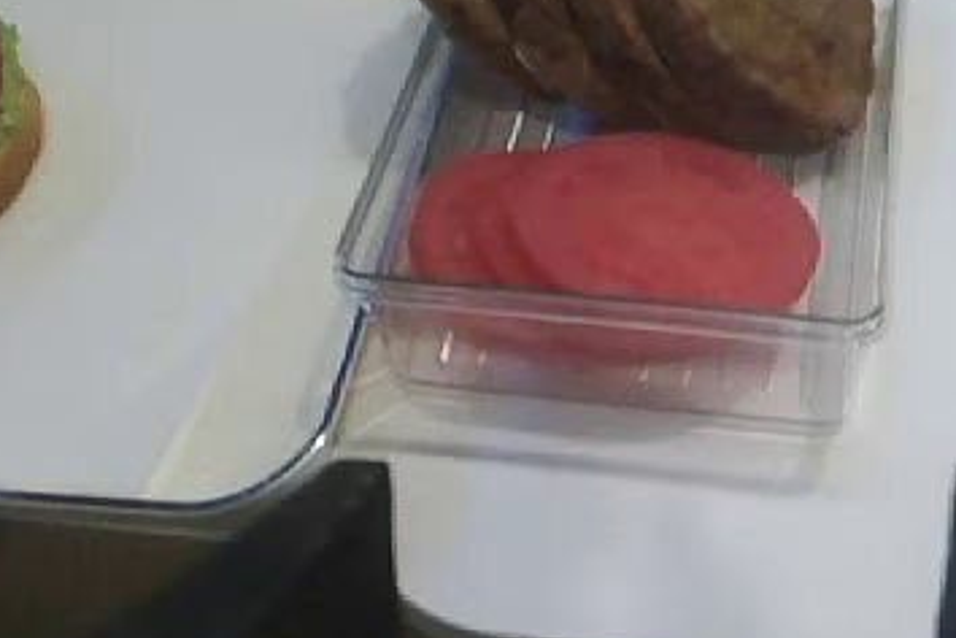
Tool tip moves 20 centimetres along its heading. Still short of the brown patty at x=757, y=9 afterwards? yep
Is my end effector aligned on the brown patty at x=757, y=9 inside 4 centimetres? yep
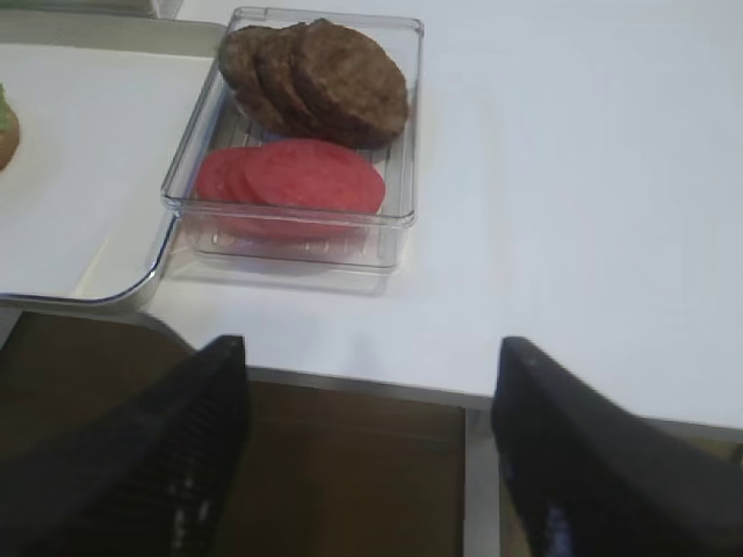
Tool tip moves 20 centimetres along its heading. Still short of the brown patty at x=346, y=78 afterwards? yep
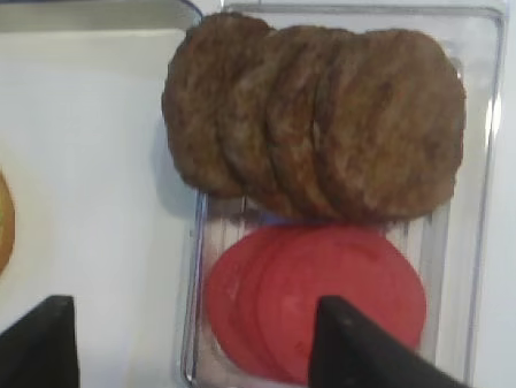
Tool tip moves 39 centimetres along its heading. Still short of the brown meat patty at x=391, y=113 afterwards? nope
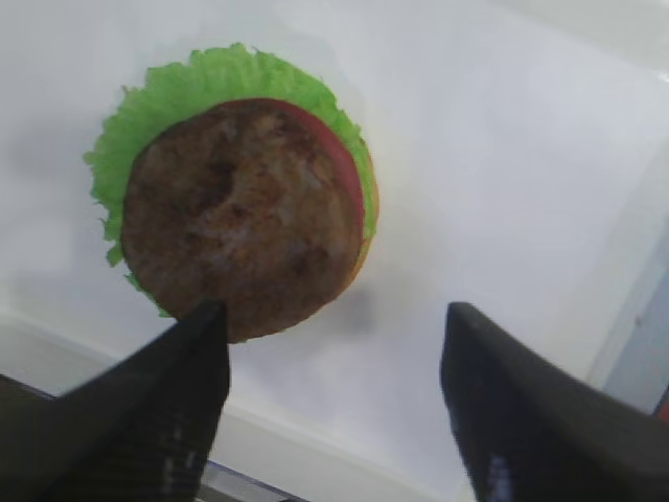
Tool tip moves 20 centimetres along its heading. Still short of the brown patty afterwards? nope
